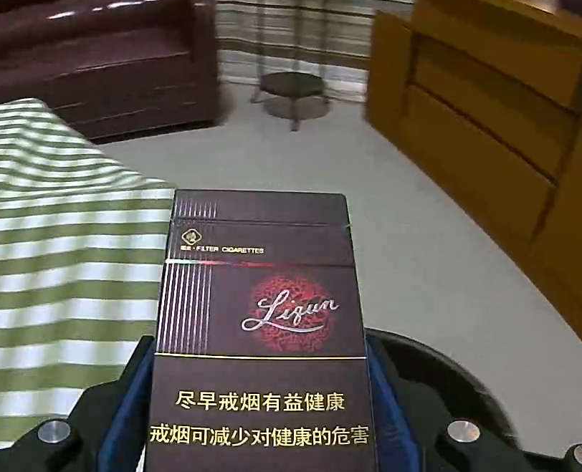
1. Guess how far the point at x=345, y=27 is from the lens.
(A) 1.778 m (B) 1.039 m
(A) 1.778 m
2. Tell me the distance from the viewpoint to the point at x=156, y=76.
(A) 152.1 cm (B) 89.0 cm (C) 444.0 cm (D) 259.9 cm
(A) 152.1 cm
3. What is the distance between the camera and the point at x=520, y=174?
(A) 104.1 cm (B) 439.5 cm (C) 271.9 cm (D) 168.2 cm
(A) 104.1 cm
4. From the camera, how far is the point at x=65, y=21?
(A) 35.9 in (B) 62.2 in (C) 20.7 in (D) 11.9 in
(B) 62.2 in
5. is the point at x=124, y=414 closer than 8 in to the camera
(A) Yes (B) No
(A) Yes
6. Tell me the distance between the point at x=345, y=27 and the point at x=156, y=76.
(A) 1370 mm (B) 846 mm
(B) 846 mm
